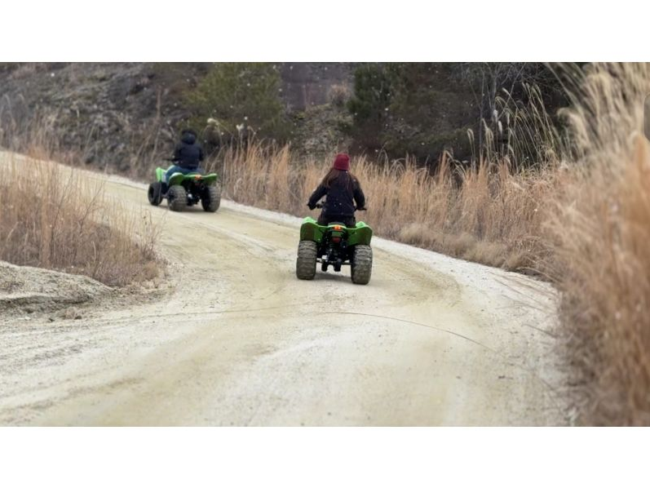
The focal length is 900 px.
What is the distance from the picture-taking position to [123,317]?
10.5 m

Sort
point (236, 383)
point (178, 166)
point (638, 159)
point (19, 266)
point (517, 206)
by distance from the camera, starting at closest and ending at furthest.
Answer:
1. point (638, 159)
2. point (236, 383)
3. point (19, 266)
4. point (517, 206)
5. point (178, 166)

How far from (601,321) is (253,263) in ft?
27.3

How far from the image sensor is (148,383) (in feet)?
26.0

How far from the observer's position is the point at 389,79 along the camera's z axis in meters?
24.5

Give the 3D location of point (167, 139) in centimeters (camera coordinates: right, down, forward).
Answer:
(-545, -363, 3110)

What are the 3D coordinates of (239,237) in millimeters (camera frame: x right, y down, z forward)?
(-1539, -110, 16126)

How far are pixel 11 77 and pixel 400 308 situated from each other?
30696 millimetres

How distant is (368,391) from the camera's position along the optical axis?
756 centimetres

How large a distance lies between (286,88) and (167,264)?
19.0 meters

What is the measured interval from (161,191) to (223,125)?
6164mm

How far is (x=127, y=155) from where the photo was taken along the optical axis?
98.3ft

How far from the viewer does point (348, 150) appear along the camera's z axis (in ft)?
80.9

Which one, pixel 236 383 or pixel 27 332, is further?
pixel 27 332

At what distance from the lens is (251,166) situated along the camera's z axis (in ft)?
73.6

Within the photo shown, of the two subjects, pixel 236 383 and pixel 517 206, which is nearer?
pixel 236 383

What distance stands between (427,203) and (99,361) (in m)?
10.4

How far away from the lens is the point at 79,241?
12.8 meters

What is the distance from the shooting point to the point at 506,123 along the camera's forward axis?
20.3 metres

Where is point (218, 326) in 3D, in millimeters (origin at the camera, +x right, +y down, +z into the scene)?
(-1184, 908, 9946)

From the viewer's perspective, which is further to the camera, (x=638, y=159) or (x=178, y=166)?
(x=178, y=166)

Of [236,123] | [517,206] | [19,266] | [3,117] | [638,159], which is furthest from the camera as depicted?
[3,117]

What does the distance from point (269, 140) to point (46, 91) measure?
13.6 metres
